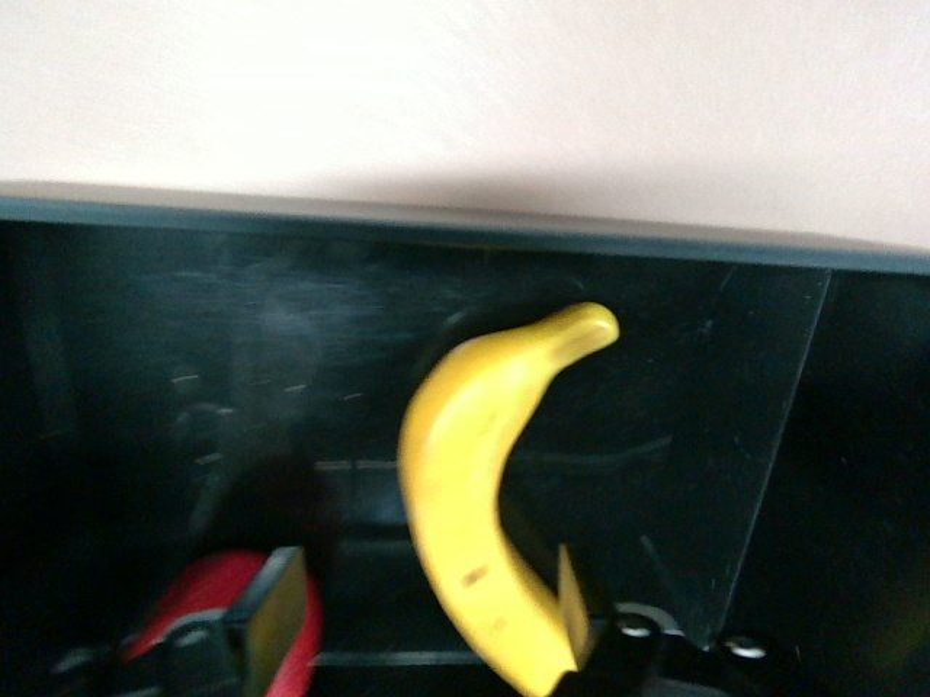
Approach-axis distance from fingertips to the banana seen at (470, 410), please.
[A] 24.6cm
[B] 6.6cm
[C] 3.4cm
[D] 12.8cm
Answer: [C] 3.4cm
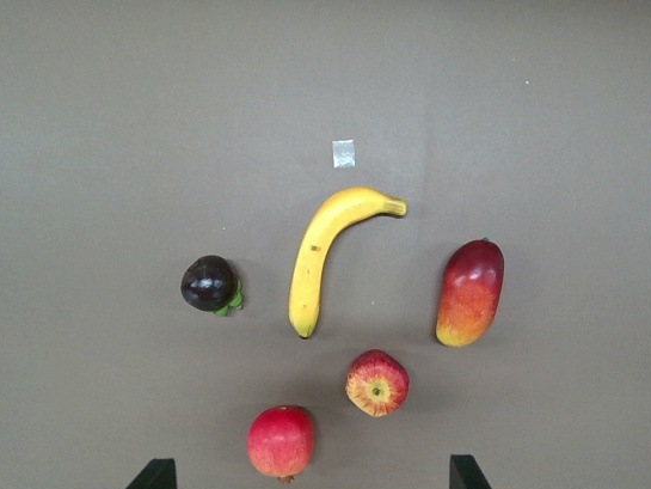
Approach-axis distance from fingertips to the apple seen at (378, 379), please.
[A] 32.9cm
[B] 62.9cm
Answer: [A] 32.9cm
